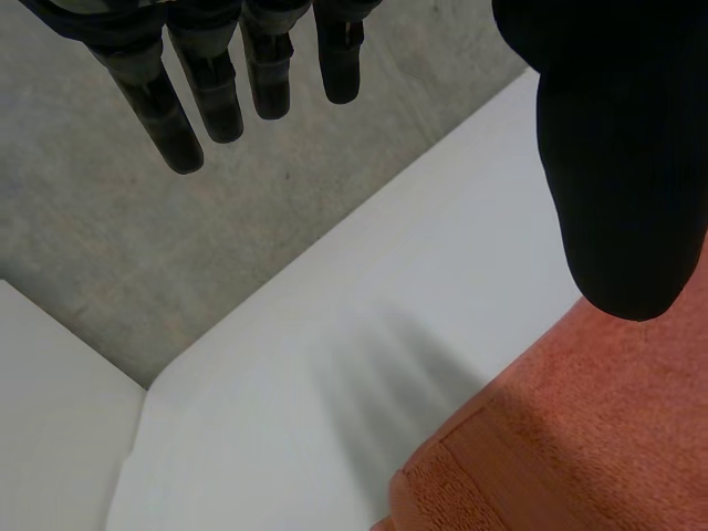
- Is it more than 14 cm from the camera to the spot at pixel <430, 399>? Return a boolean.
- True
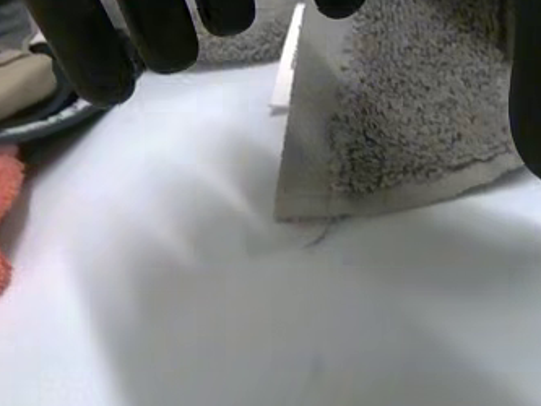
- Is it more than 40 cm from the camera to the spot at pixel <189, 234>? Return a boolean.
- False
